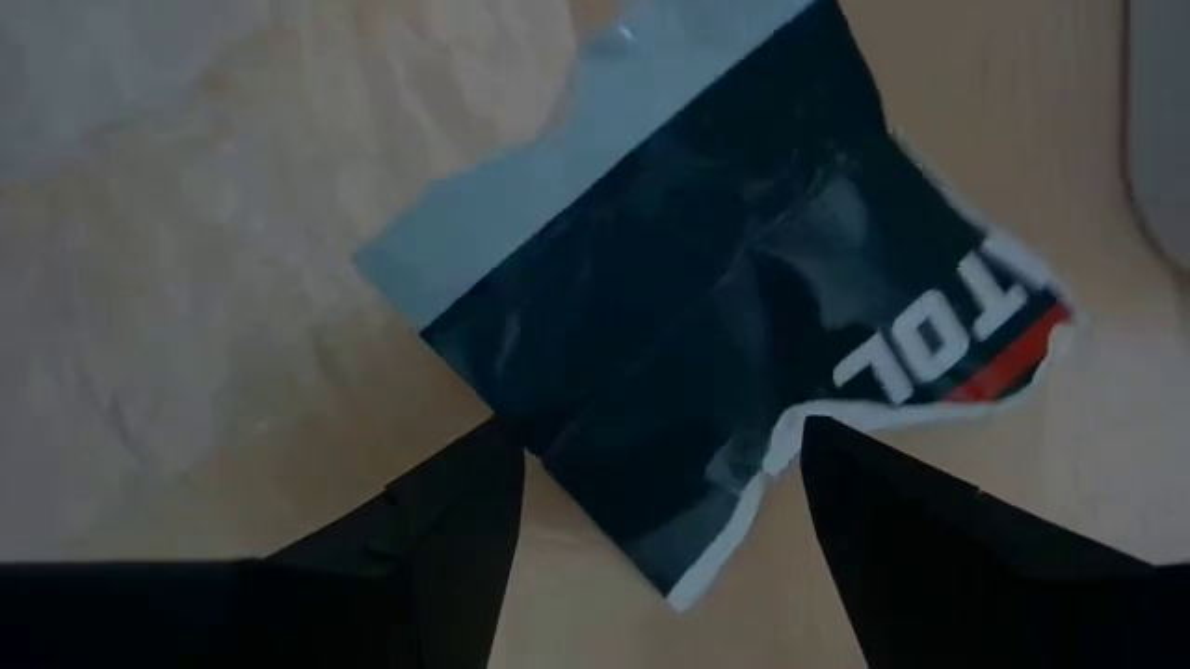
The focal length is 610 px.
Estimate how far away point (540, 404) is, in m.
0.124
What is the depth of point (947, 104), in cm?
13.6
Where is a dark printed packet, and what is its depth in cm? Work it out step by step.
Location: (757, 285)
Edge pixels: (539, 456), (894, 142)
Size in pixels = √((894 − 539)² + (456 − 142)²) = 474 px
Real size ≈ 10.4 cm
Depth = focal length × real size / size in pixels = 610 × 10.4 / 474 = 13.4 cm
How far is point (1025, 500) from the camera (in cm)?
14.1
